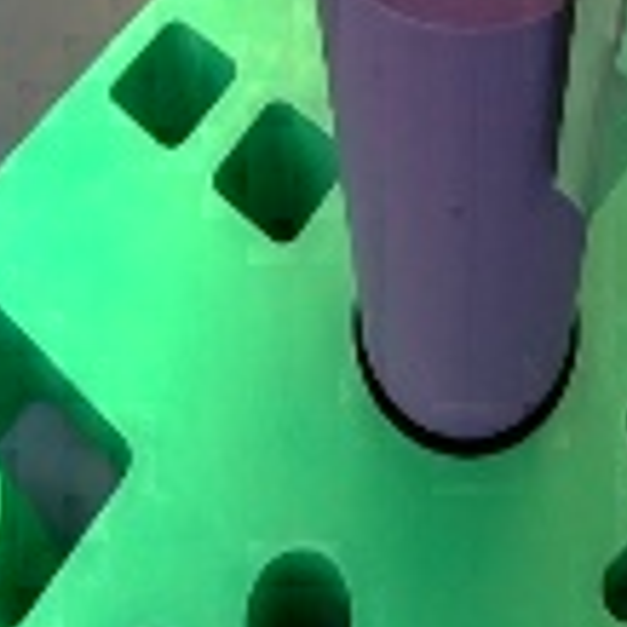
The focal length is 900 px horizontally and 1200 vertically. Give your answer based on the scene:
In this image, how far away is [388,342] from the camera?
176 millimetres

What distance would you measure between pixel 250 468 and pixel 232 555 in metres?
0.015

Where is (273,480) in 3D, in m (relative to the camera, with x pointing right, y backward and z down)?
(-0.008, -0.200, 0.027)

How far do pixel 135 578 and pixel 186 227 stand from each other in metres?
0.066

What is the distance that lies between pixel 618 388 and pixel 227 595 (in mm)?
91

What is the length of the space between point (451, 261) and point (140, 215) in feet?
0.352

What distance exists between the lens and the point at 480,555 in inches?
7.38

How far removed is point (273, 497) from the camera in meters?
0.198

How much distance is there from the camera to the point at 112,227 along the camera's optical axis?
230mm

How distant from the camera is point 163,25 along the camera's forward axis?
10.03 inches

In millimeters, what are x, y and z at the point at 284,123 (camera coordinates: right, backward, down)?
(-7, -243, -39)

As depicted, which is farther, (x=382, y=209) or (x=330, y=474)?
(x=330, y=474)

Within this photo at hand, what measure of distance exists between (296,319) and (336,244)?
0.71 inches

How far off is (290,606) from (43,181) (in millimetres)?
104

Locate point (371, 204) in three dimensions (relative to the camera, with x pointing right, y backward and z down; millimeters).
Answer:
(10, -148, -14)

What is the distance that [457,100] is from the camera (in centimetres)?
12.1

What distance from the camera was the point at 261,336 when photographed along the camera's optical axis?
214 mm

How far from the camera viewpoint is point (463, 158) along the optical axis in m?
0.129

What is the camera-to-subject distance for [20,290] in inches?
8.90
